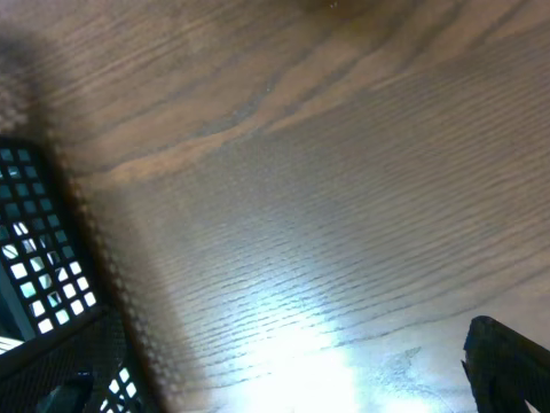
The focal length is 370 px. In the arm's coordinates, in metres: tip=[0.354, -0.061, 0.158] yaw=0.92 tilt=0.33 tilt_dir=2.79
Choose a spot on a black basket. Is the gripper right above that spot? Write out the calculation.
Black basket: at (15, 294)
Where the gripper would land: (316, 228)
Gap right in the image ≈ -0.161 m
Gap up in the image ≈ -0.026 m
Image right, in the arm's axes = (cos(yaw), sin(yaw)) = (cos(0.92), sin(0.92)) = (0.606, 0.796)
Image up, in the arm's axes = (-sin(yaw), cos(yaw)) = (-0.796, 0.606)
Move = gap right × image right + gap up × image up = -0.161 × (0.606, 0.796) + (-0.026) × (-0.796, 0.606) = (-0.077, -0.144) m
Goal = tip + move = (0.354, -0.061) + (-0.077, -0.144) = (0.277, -0.205) m
Length of the move = √((-0.077)² + (-0.144)²) = 0.163 m
Lined up (within 0.02 m)? 0.163 ≥ 0.02, so no
